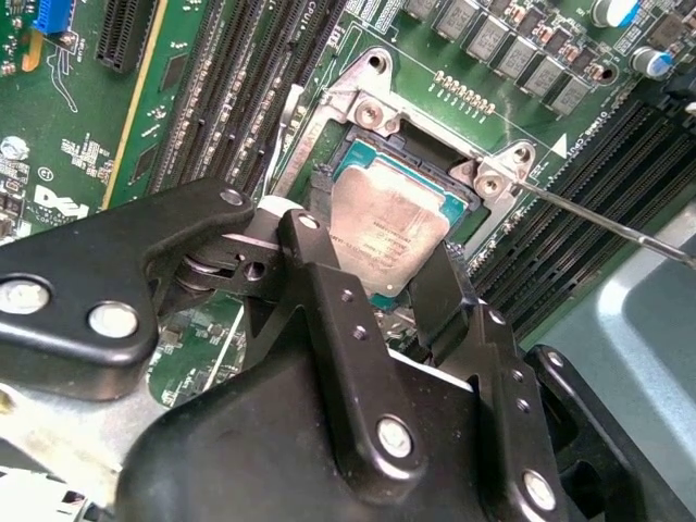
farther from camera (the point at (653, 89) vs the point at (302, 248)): The point at (653, 89)
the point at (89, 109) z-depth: 14 cm
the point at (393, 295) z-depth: 16 cm
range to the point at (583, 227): 15 cm
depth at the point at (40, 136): 14 cm
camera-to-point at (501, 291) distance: 17 cm
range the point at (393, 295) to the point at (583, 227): 7 cm
